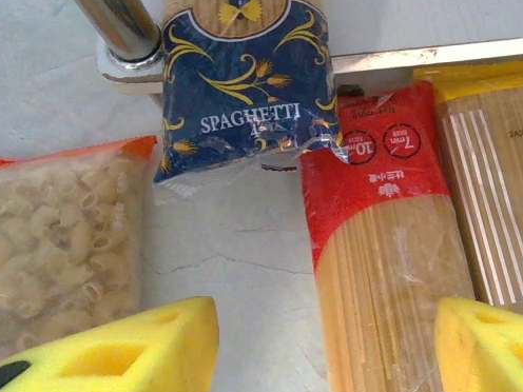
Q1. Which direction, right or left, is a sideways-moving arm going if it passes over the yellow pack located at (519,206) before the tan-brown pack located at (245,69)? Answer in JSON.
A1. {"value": "left"}

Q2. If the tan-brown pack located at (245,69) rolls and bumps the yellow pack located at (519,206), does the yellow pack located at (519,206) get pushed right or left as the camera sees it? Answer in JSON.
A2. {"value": "right"}

